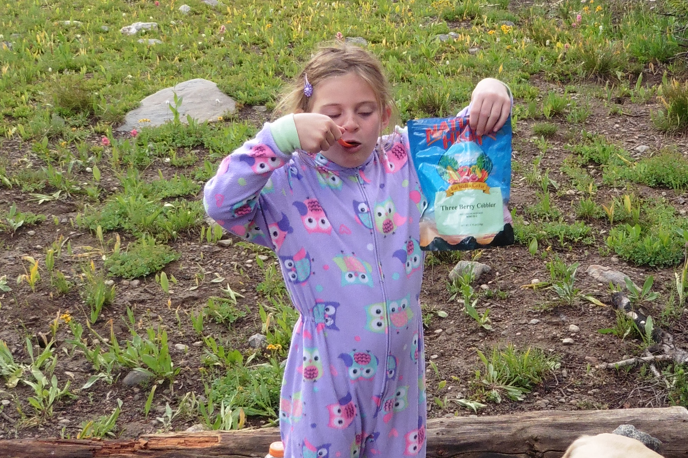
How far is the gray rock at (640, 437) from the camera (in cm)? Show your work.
Opposite edges: (617, 426), (661, 445)
Actual size ≈ 23.2 cm
Apparent size = √((661 - 617)² + (445 - 426)²) = 48 px
Focal length ≈ 880 px
Distance from the camera = focal length · actual size / apparent size = 880 · 23.2 / 48 = 425.3 cm
